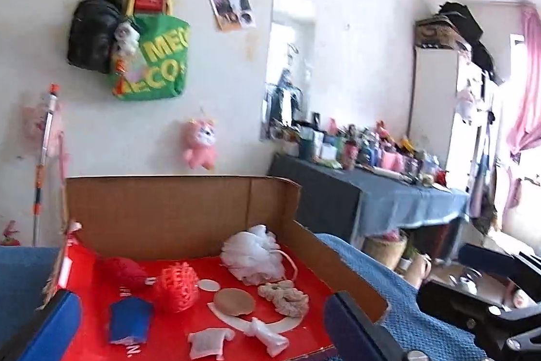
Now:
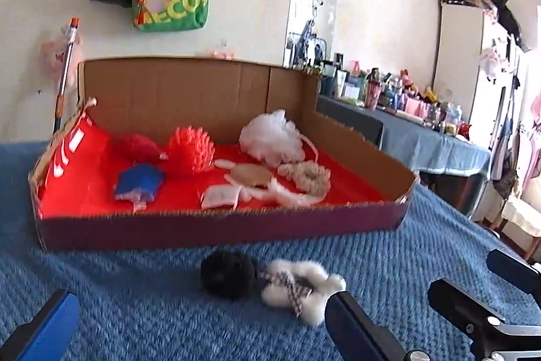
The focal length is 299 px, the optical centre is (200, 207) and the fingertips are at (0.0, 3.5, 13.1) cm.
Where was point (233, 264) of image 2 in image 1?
out of view
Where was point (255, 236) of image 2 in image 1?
out of view
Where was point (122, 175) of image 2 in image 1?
[113, 310]
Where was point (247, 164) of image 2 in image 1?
[229, 289]
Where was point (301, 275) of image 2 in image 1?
out of view
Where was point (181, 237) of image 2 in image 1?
out of view
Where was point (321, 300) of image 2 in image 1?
out of view
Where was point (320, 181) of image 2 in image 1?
[298, 306]
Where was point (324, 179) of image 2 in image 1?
[302, 304]
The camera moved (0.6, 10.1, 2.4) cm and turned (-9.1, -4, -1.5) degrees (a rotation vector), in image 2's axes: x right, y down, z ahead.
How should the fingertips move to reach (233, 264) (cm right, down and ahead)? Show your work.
In image 1: out of view, so can't triangulate
Estimated depth ≈ 18.6 cm
Right of the camera = (x - centre x) * depth / focal length = (233 - 200) * 18.6 / 299 = 2.1 cm
Down from the camera = (y - centre y) * depth / focal length = (264 - 207) * 18.6 / 299 = 3.5 cm
From the fingertips = (right, down, depth) - fingertips = (2.1, 3.5, 18.6) - (0.0, 3.5, 13.1) = (2.1, 0.0, 5.5) cm
Between the fingers? no
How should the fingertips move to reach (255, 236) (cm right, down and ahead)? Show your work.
In image 1: out of view, so can't triangulate
Estimated depth ≈ 23.9 cm
Right of the camera = (x - centre x) * depth / focal length = (255 - 200) * 23.9 / 299 = 4.4 cm
Down from the camera = (y - centre y) * depth / focal length = (236 - 207) * 23.9 / 299 = 2.3 cm
From the fingertips = (right, down, depth) - fingertips = (4.4, 2.3, 23.9) - (0.0, 3.5, 13.1) = (4.4, -1.2, 10.8) cm
Between the fingers? no
